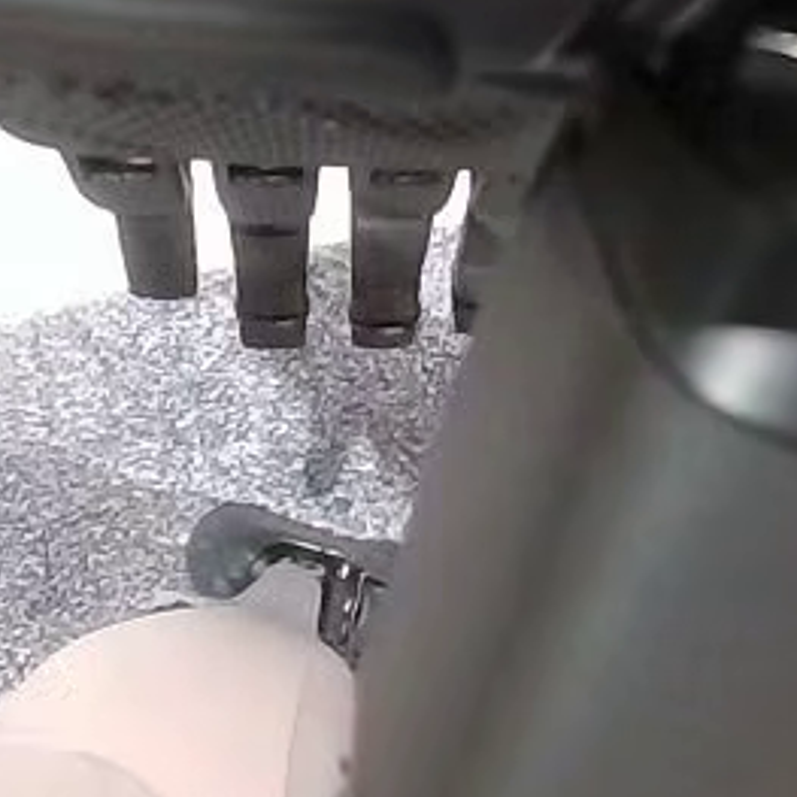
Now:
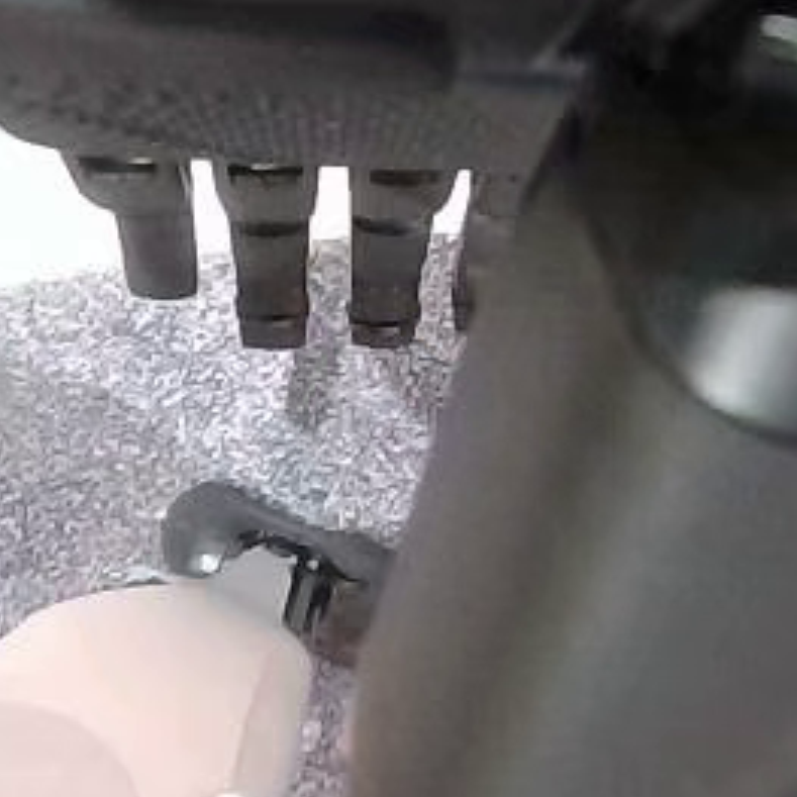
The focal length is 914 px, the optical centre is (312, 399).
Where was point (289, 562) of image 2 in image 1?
[317, 573]
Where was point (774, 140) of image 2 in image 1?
on the gripper
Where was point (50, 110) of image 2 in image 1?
on the gripper
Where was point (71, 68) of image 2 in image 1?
on the gripper
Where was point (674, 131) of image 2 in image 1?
on the gripper
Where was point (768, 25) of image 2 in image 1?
on the gripper
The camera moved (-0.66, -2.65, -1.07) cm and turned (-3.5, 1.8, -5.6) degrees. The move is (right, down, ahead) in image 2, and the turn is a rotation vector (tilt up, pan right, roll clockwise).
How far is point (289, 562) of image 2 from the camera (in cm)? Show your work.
In image 1: (317, 573)
Lens distortion: small
With the camera's turn undone = (317, 573) rotated by (3.5, -1.8, 5.6) degrees = (274, 514)
Disparity in y = 514 - 562 = -48 px
Pixels from centre = 514 - 399 = 115 px
Depth = (focal length * move down - pixels from centre * move ahead) / disparity = (914 * (-2.65) - 115 * (-1.07)) / (-48) = (-2422.1 - (-123.05)) / (-48) = -2299.05 / (-48) = 47.9 cm
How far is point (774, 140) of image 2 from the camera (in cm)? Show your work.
In image 1: it moves with the camera, so can't triangulate
Estimated depth ≈ 5.2 cm
